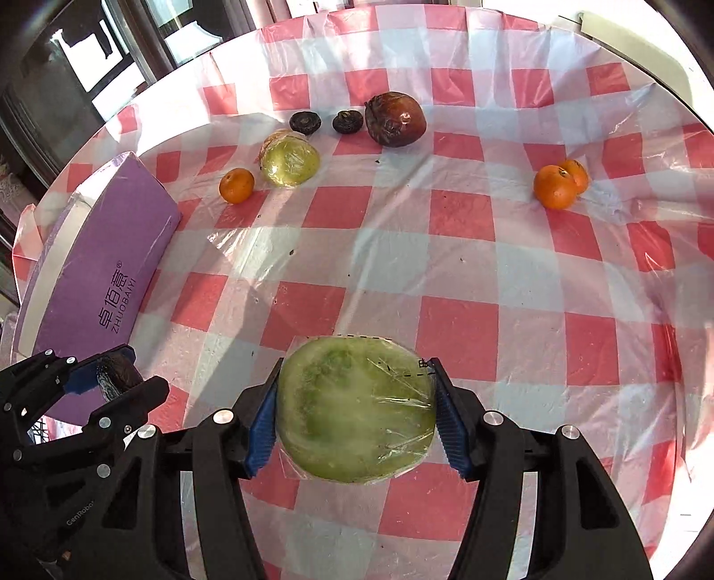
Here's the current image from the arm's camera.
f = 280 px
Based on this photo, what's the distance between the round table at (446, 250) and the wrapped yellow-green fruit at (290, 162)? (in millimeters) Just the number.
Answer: 175
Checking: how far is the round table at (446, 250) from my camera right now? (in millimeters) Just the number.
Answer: 205
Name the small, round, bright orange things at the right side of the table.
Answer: small citrus fruits, like mandarins
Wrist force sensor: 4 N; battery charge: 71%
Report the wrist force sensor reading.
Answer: 4 N
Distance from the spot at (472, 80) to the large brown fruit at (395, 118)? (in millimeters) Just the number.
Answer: 139
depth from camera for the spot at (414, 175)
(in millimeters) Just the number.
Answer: 248
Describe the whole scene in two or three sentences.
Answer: A black gripper with blue pads is positioned around a pale green, plastic-wrapped round item over a table with a red-and-white checked plastic cover. Small orange fruits, a wrapped yellow-green item, two small dark wrinkled items and a larger reddish-brown one are spread out farther back. A purple box stands on the left, with a second black gripper in front of it.
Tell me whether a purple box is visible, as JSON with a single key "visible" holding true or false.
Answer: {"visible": true}
